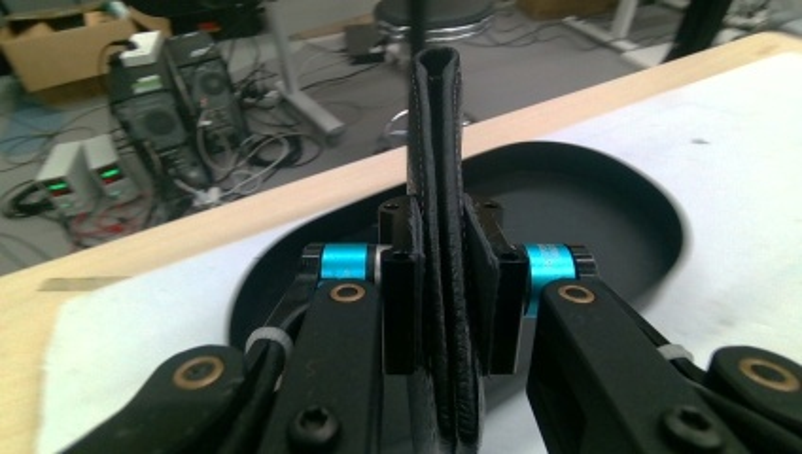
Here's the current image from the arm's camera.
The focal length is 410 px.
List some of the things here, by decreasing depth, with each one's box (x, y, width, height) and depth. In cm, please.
- black electronic device: [344, 25, 42, 39]; 211.0 cm
- cardboard box: [2, 9, 168, 84]; 168.7 cm
- black electronic device: [166, 32, 84, 117]; 132.6 cm
- black electronic device: [108, 51, 102, 136]; 113.5 cm
- black oval tray: [229, 142, 454, 310]; 32.6 cm

